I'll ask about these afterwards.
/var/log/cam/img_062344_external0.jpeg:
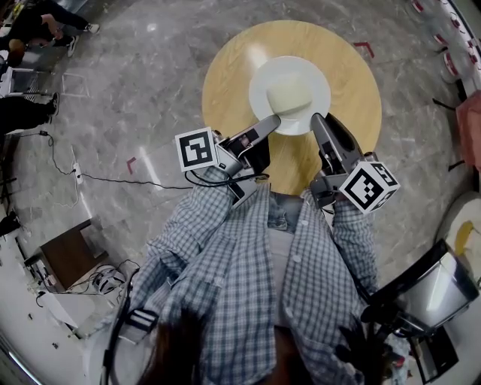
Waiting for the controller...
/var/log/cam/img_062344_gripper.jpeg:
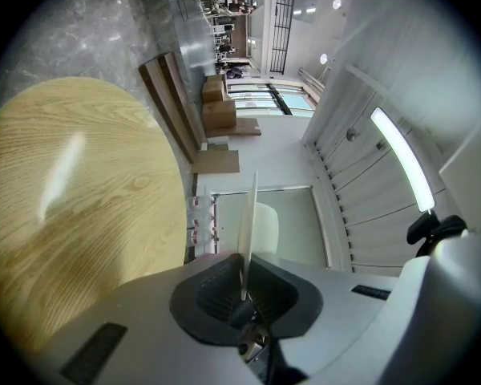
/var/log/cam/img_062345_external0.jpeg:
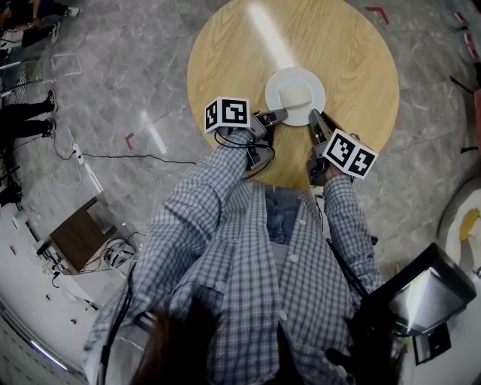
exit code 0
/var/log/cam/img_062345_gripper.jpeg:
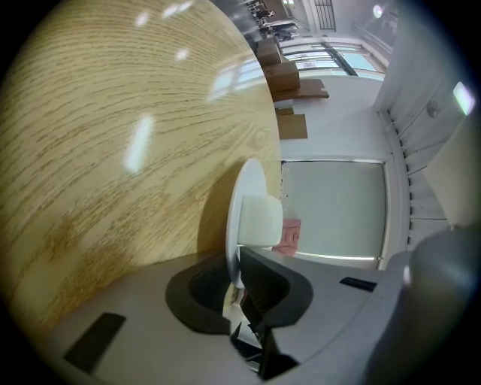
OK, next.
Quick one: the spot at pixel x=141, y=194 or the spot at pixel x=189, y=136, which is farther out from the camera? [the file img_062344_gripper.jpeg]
Farther: the spot at pixel x=189, y=136
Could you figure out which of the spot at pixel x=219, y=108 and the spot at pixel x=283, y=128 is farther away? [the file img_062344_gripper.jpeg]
the spot at pixel x=283, y=128
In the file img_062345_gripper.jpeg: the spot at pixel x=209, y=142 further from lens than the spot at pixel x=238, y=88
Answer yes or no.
no
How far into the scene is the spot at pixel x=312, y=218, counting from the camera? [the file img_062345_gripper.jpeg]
1.74 m from the camera.
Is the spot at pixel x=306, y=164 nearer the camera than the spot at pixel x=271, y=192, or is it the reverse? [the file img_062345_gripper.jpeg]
Should be the spot at pixel x=271, y=192.
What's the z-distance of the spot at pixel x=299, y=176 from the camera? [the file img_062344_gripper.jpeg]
About 2.37 m from the camera.
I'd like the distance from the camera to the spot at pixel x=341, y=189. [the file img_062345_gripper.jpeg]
It's roughly 1.55 m from the lens.
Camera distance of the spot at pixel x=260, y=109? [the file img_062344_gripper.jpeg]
Around 3.85 m.
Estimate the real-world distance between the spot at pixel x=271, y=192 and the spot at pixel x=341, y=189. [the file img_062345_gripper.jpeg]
That's roughly 2.09 m.
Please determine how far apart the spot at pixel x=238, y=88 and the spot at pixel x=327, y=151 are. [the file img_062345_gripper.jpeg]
About 2.21 m.
